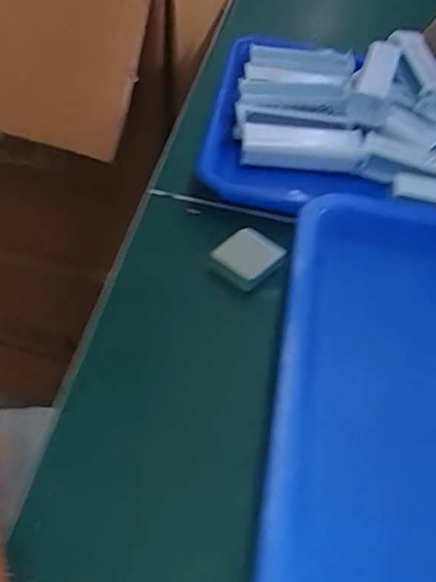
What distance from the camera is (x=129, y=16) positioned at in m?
0.515

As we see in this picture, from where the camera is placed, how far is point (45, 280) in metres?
0.934

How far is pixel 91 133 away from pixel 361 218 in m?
0.256

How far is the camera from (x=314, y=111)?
517mm

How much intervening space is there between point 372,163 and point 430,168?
0.159 feet

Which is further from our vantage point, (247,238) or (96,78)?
(96,78)

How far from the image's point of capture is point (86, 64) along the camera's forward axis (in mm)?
529

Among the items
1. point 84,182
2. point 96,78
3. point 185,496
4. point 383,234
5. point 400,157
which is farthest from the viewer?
point 84,182

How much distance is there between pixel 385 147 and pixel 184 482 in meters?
0.342

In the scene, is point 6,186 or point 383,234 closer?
point 383,234

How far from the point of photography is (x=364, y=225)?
42.4 centimetres

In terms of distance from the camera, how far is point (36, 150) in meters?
0.529

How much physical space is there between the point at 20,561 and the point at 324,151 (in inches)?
14.97

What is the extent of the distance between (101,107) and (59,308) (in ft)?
1.588

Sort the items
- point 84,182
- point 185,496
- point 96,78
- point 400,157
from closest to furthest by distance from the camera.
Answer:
1. point 185,496
2. point 400,157
3. point 96,78
4. point 84,182

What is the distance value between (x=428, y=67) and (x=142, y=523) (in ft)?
1.586

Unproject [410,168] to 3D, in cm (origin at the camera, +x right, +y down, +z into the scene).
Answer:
(16.1, -10.2, 47.2)

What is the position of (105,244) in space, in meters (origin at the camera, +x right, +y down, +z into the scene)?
(-0.139, -0.057, 0.713)

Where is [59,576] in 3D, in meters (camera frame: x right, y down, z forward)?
(-0.077, 0.139, 0.268)

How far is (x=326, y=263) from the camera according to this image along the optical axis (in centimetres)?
42.9

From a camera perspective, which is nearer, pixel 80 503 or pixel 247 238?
pixel 80 503

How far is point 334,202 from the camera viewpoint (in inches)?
16.83

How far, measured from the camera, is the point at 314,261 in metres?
0.430
